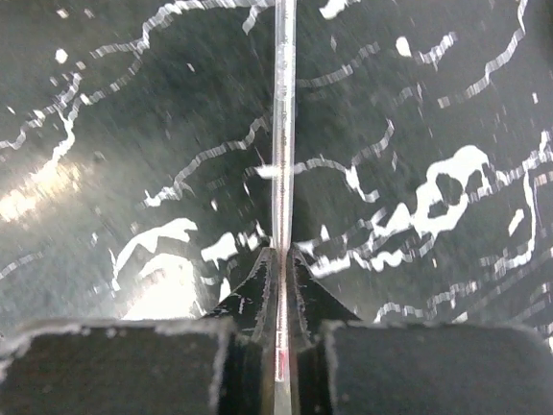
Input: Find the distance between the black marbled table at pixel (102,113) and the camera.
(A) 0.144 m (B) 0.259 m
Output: (A) 0.144 m
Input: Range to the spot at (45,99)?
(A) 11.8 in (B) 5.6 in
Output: (B) 5.6 in
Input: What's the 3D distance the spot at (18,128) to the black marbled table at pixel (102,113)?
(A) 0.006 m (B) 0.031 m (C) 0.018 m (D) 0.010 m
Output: (B) 0.031 m
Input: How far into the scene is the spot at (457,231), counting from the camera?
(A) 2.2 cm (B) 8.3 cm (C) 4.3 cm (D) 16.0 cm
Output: (D) 16.0 cm
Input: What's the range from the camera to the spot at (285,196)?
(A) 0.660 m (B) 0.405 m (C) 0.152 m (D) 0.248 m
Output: (C) 0.152 m
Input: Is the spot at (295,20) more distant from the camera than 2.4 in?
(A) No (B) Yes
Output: (B) Yes
